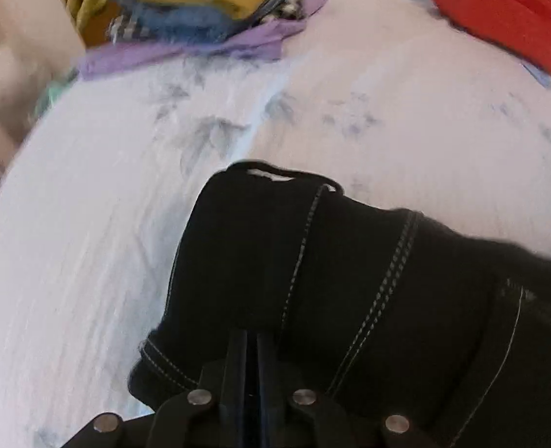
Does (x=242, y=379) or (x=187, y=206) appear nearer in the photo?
(x=242, y=379)

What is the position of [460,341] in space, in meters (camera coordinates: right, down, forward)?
(0.072, 0.042, 0.093)

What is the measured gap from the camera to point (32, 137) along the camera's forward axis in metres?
0.251

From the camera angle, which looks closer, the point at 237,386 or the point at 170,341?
the point at 237,386

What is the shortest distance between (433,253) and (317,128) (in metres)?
0.142

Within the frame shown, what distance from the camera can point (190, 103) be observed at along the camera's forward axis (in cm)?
24.1

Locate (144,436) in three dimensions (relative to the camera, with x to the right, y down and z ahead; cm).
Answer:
(-3.3, 5.4, 5.8)

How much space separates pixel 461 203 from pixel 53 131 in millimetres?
383

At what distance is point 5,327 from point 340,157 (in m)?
0.277

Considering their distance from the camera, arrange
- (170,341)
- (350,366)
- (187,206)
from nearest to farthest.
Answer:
1. (350,366)
2. (170,341)
3. (187,206)

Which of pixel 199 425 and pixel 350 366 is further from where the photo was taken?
pixel 350 366

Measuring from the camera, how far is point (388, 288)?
0.102 meters

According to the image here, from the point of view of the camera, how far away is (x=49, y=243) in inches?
7.01

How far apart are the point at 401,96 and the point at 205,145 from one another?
0.586 ft

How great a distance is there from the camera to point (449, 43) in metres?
0.323

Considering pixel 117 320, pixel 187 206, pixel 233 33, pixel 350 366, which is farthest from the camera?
pixel 233 33

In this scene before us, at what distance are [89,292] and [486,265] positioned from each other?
214 millimetres

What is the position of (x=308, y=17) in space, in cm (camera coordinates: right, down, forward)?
(5.0, -28.0, 33.6)

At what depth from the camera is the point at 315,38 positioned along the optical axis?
30.0 centimetres

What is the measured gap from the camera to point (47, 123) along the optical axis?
25.9 centimetres

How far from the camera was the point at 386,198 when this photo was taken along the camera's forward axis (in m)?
0.185

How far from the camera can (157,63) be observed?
0.944 feet

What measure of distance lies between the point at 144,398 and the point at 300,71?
28.4 cm
